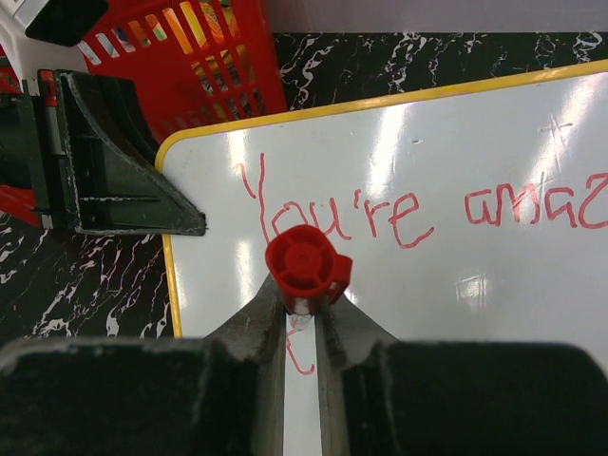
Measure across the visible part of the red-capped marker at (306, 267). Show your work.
Physical span ≈ 1.3 cm
Opposite edges: (277, 284), (336, 251)
Apparent span = √((336 − 277)² + (284 − 251)²) = 68 px
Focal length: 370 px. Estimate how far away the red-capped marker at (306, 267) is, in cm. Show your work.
Distance = focal length × physical span ÷ apparent span = 370 × 1.3 ÷ 68 = 7.1 cm
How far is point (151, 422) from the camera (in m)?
0.030
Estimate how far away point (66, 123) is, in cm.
22.1
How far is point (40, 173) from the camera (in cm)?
22.6
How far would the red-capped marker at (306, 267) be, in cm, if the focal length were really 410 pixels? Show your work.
Distance = focal length × physical span ÷ apparent span = 410 × 1.3 ÷ 68 = 7.8 cm
